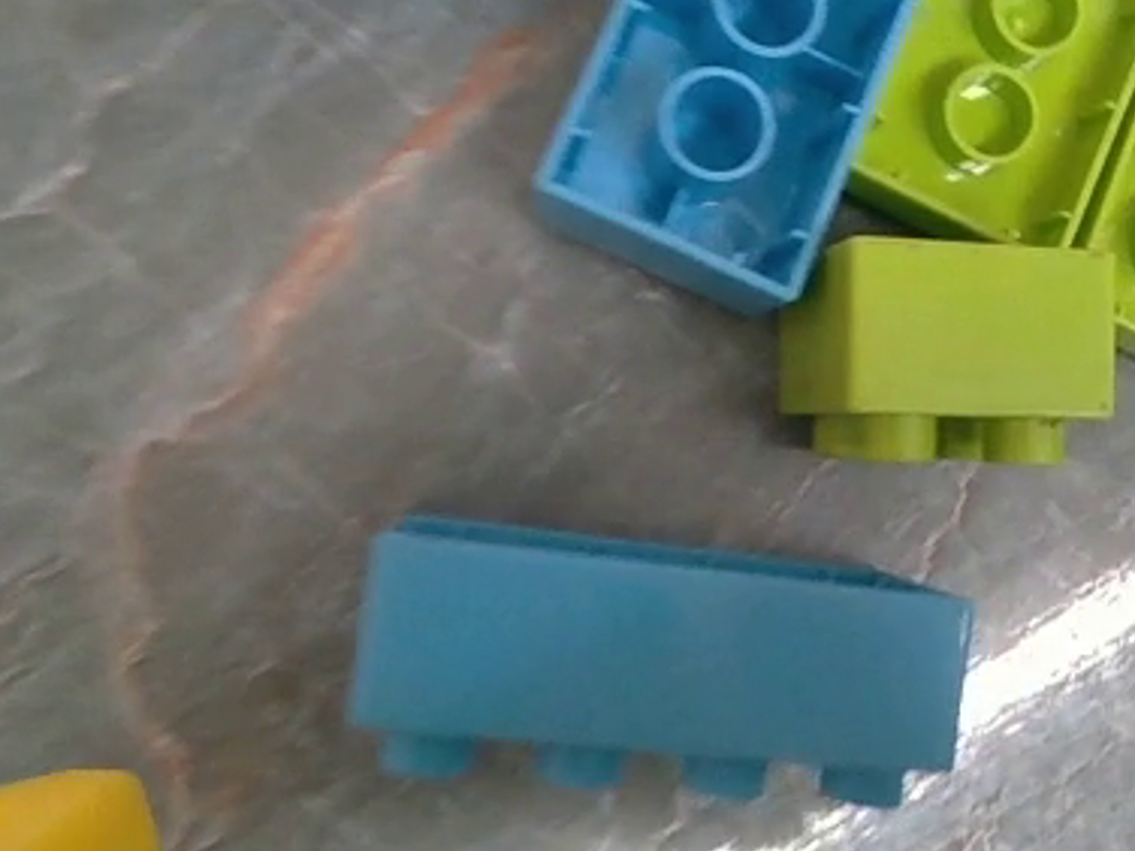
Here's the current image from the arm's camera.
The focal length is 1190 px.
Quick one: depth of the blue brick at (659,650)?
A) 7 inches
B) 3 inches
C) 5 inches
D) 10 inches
C) 5 inches

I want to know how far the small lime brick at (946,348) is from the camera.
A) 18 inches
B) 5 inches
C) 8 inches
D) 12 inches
B) 5 inches

